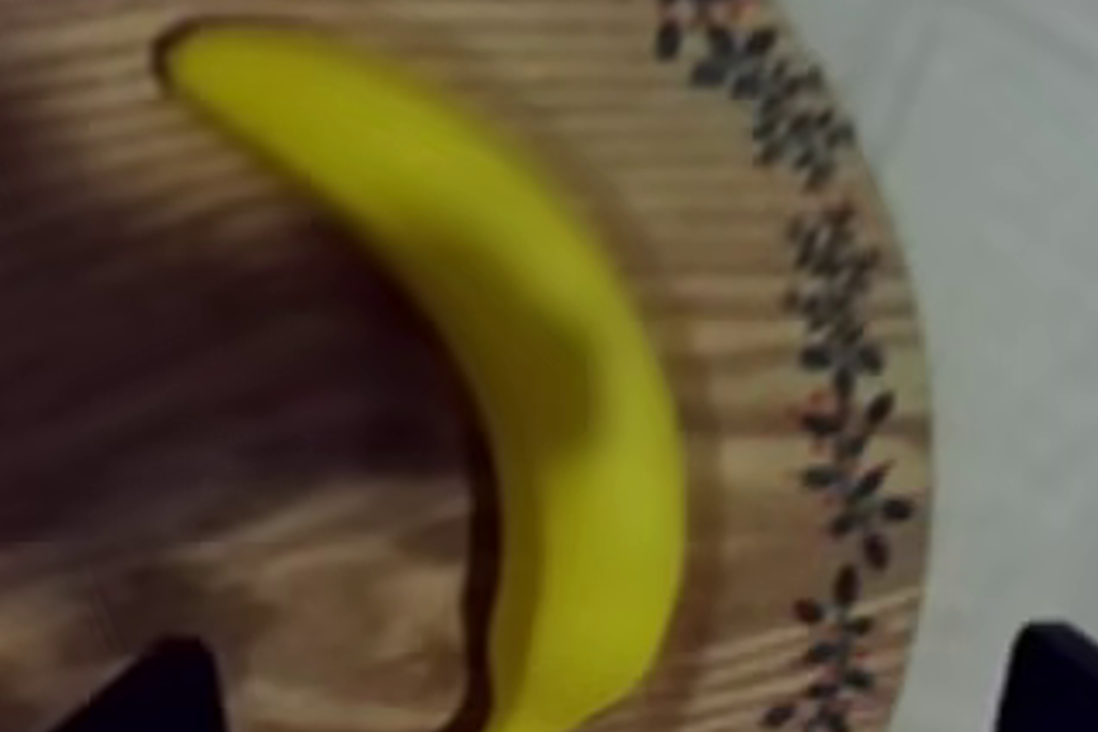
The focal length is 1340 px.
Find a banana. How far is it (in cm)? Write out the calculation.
Position in the image: (429, 184)
Opposite edges: (340, 41), (603, 706)
Span in pixels = sqrt((603 - 340)**2 + (706 - 41)**2) = 715 px
Actual span ~ 13.7 cm
Distance = focal length * actual span / span in pixels = 1340 * 13.7 / 715 = 25.7 cm
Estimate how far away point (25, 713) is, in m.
0.235
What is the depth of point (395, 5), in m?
0.248
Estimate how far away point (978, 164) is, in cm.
30.4
